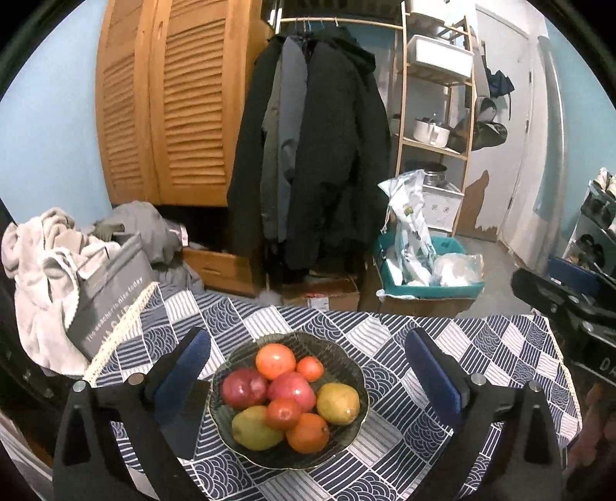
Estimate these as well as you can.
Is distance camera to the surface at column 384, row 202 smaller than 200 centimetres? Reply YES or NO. YES
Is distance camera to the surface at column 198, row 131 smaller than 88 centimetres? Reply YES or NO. YES
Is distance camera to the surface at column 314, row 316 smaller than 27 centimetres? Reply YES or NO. NO
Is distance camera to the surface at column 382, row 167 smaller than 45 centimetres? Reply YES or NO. NO
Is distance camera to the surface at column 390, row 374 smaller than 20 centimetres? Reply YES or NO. NO
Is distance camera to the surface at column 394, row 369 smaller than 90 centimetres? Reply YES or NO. YES
